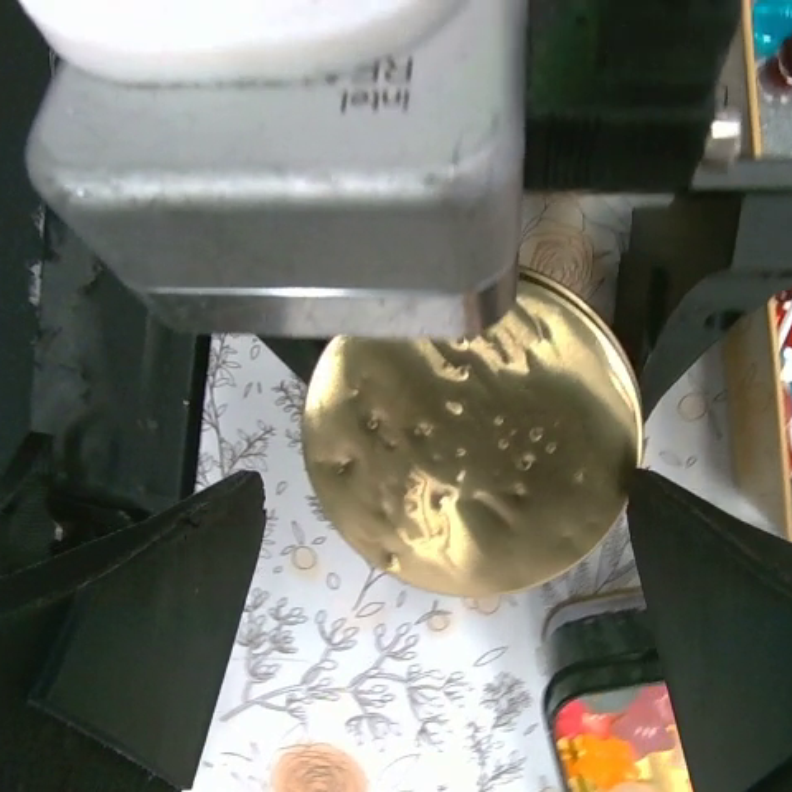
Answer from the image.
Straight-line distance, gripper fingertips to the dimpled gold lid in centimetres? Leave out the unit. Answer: 1.0
